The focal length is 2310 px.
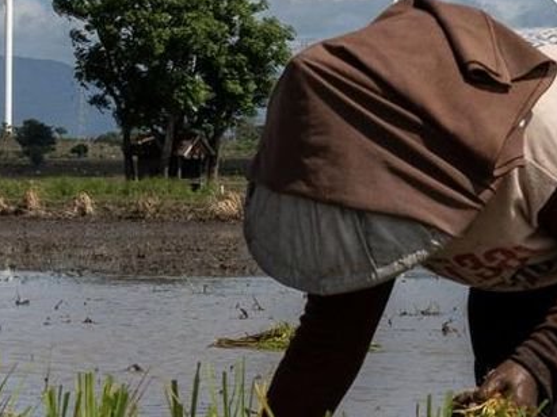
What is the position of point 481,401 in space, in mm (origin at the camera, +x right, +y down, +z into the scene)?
(507, 483, 5871)

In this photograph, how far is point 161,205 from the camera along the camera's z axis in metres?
39.4

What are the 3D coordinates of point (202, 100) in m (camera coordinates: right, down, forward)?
(-2.36, -3.35, 72.00)

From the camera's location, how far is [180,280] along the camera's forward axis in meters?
23.1

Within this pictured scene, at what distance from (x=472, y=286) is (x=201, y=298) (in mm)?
13621

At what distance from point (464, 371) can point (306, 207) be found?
7.15 metres

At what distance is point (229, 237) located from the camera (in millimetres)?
32660

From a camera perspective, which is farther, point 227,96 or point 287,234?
point 227,96

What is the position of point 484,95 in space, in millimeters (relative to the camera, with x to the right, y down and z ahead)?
(491, -271, 5573)

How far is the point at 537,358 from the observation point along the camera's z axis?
5.97m

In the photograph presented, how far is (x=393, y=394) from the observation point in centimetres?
1112

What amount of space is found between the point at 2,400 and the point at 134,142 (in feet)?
213

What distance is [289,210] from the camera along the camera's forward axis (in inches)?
220

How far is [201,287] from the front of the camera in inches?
866

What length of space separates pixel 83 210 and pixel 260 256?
106 ft

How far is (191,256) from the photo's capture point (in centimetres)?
2813

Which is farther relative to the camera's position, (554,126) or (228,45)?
(228,45)

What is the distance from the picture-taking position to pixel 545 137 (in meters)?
5.63

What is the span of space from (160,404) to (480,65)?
501 centimetres

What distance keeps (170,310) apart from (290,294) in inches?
125

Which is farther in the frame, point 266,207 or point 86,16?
point 86,16
